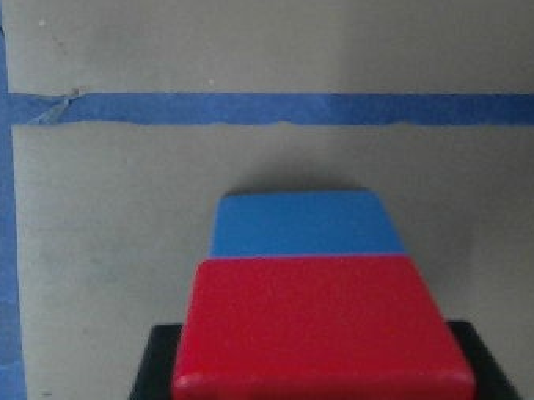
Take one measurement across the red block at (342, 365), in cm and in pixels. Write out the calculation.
True size: about 4.8 cm
Edge pixels: (176, 365), (467, 365)
Size in the image = 467 - 176 = 291 px
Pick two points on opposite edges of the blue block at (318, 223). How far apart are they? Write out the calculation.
True size: about 4.7 cm
Edge pixels: (215, 226), (389, 222)
Size in the image = sqrt((389 - 215)^2 + (226 - 222)^2) = 174 px
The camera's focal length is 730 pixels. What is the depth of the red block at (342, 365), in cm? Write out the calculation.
Depth = focal length * true size / size in the image = 730 * 4.8 / 291 = 12.0 cm
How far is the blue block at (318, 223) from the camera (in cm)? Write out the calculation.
Depth = focal length * true size / size in the image = 730 * 4.7 / 174 = 19.7 cm
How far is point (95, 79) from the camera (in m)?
0.216
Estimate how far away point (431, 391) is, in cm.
11.6
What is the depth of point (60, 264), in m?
0.228
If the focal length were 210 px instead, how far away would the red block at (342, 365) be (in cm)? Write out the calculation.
Depth = focal length * true size / size in the image = 210 * 4.8 / 291 = 3.5 cm
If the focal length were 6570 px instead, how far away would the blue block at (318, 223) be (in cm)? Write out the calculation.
Depth = focal length * true size / size in the image = 6570 * 4.7 / 174 = 177.5 cm
